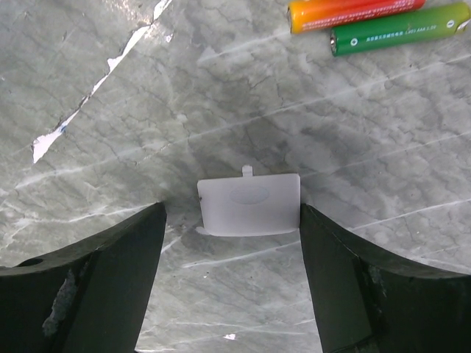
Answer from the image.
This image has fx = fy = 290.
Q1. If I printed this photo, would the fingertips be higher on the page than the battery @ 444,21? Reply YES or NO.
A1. NO.

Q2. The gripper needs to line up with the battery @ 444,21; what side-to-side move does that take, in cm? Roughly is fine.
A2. right by 7

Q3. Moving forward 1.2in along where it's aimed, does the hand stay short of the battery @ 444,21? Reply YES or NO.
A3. NO.

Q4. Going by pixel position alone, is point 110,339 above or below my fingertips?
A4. Below.

